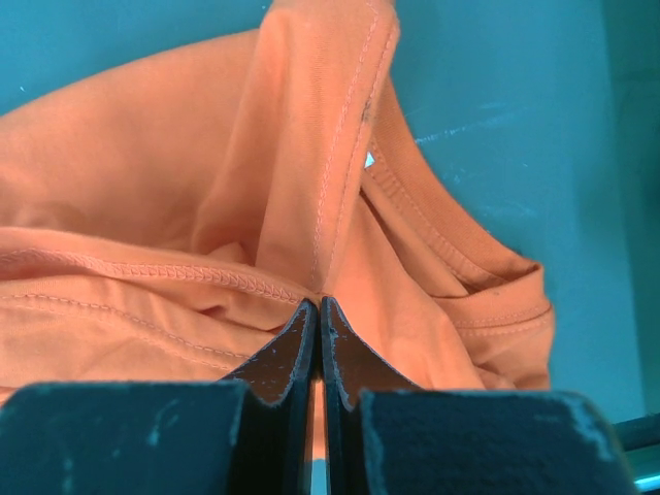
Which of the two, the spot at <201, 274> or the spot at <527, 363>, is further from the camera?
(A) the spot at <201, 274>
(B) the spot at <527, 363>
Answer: B
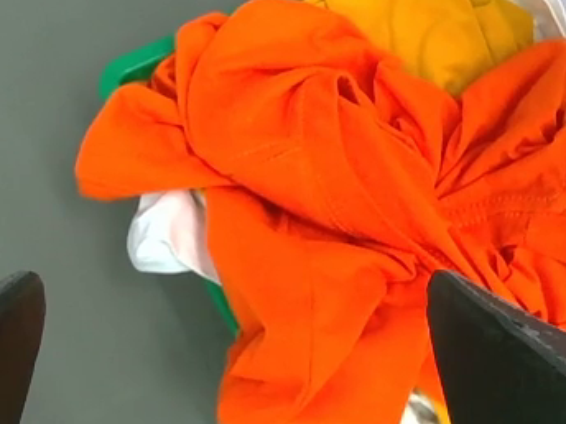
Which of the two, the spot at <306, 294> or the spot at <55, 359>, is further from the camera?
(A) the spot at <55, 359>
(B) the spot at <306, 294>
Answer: A
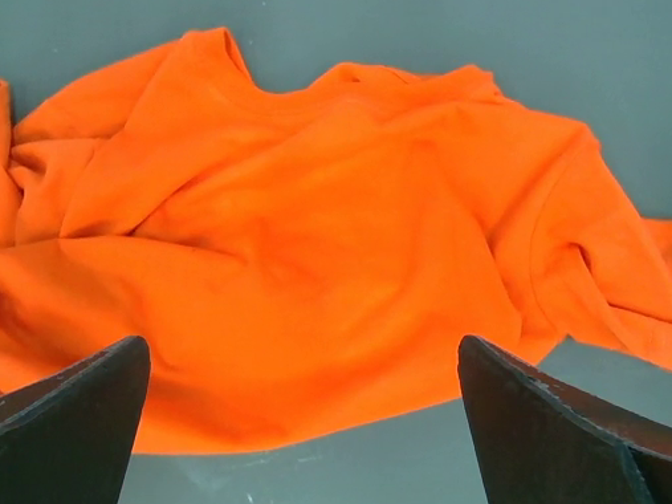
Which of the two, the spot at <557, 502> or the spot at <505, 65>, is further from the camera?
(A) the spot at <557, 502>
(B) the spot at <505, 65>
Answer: B
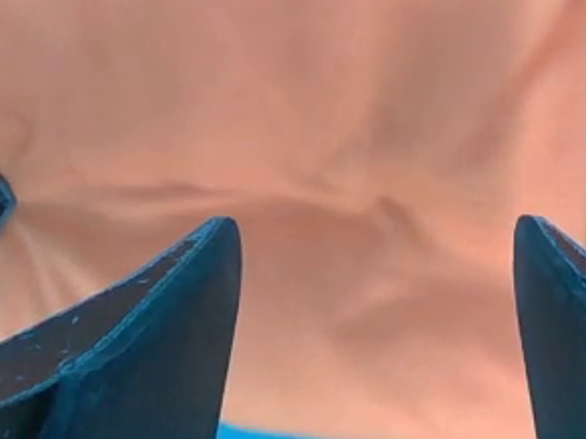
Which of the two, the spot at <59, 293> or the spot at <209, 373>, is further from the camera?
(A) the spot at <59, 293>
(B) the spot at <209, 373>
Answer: A
